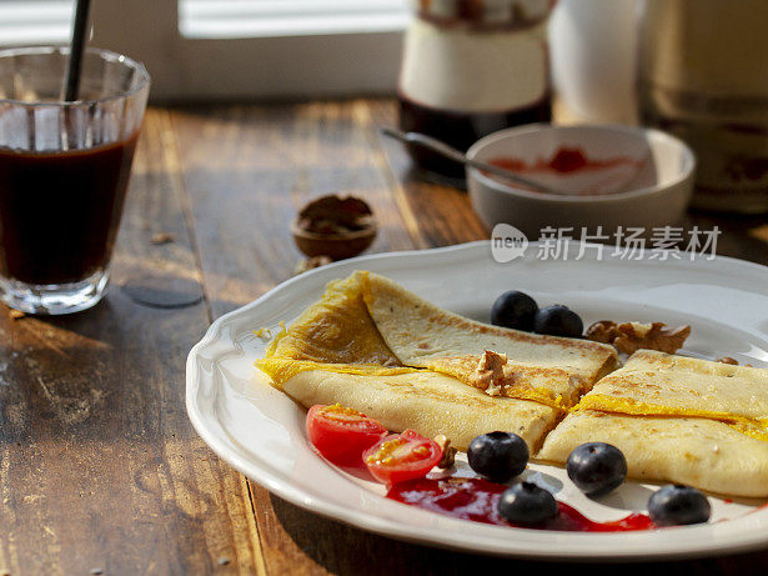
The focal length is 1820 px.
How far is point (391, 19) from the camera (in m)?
0.932
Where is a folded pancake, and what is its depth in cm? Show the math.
Location: (381, 381)
Endpoints: (279, 334), (541, 439)
Span in the image = √((541 - 279)² + (439 - 334)²) = 282 px
Physical span ≈ 9.2 cm
Depth = focal length · physical span / span in the image = 1820 · 9.2 / 282 = 59.4 cm
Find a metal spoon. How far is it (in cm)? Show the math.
Location: (467, 160)
Endpoints: (380, 128), (567, 195)
Span in the image = √((567 - 380)² + (195 - 128)²) = 199 px
Physical span ≈ 8.2 cm
Depth = focal length · physical span / span in the image = 1820 · 8.2 / 199 = 75.0 cm
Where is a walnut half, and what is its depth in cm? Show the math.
Location: (638, 335)
Endpoints: (586, 332), (686, 337)
Span in the image = √((686 - 586)² + (337 - 332)²) = 100 px
Physical span ≈ 3.5 cm
Depth = focal length · physical span / span in the image = 1820 · 3.5 / 100 = 63.7 cm
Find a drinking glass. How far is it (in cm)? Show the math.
Location: (49, 166)
Endpoints: (46, 46), (54, 314)
Span in the image = √((54 - 46)² + (314 - 46)²) = 268 px
Physical span ≈ 9.8 cm
Depth = focal length · physical span / span in the image = 1820 · 9.8 / 268 = 66.6 cm
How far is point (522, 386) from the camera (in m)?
0.594
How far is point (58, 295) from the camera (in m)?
0.684
